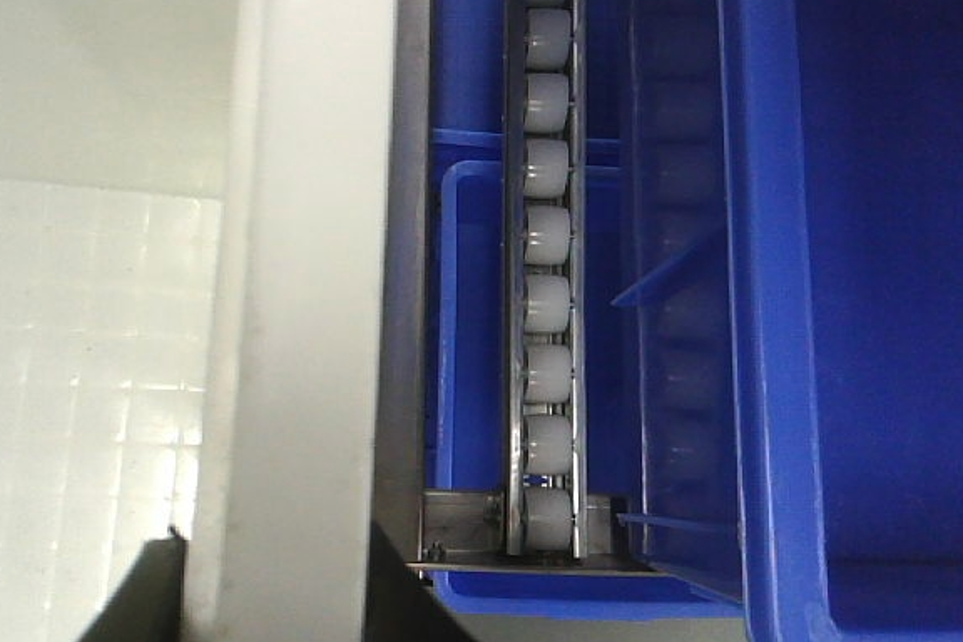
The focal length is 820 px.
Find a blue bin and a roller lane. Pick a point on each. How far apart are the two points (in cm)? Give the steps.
Blue bin: at (848, 313), depth ≈ 41.3 cm
Roller lane: at (549, 280), depth ≈ 41.4 cm
Offset across the image ≈ 14.9 cm
Depth offset = 41.4 - 41.3 = 0.1 cm
Total distance = √(offset across the image² + depth offset²) = √(14.9² + 0.1²) = 14.9 cm
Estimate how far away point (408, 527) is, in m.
0.387
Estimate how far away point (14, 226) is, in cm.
30.1
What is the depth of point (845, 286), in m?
0.415
